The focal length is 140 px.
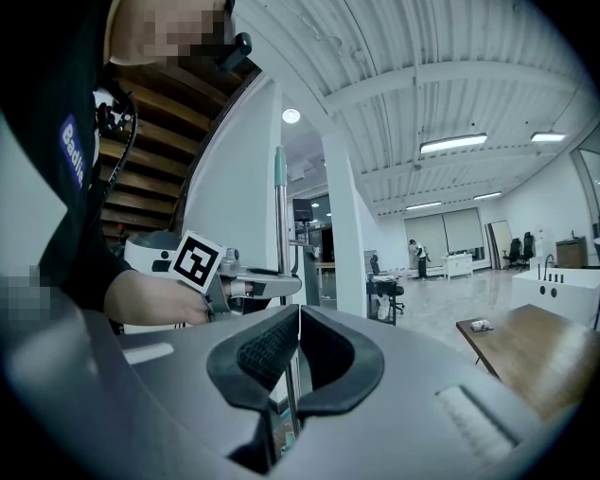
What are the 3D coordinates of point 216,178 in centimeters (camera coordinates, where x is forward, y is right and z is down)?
(108.0, -73.0, -52.9)

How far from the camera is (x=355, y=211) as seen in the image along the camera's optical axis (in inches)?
49.22

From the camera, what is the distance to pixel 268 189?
666mm

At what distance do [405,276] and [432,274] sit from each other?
963mm

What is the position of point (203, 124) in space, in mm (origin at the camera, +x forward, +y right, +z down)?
(944, -895, -1057)

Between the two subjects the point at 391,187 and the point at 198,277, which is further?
the point at 391,187

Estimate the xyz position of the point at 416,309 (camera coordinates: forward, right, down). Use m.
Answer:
(2.216, 2.295, 1.390)

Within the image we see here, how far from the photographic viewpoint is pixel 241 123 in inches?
38.77

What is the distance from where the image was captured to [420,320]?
1779 millimetres

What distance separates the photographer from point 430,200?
10.496 feet

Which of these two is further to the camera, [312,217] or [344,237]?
[312,217]

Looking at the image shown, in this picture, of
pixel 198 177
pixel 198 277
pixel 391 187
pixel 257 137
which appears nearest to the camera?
pixel 198 277

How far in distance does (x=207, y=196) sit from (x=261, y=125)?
2.553 ft

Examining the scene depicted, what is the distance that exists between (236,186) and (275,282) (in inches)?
32.91

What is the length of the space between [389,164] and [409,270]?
383.3 cm

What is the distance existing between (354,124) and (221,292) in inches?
89.63

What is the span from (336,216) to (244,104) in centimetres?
152.0

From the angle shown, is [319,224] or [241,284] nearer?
[241,284]

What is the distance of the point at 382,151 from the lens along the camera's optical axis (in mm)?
2015

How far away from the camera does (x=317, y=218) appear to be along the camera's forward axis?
7712 mm

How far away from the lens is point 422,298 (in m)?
2.629

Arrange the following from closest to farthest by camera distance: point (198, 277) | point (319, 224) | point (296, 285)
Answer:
point (198, 277)
point (296, 285)
point (319, 224)

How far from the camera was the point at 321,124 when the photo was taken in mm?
1312
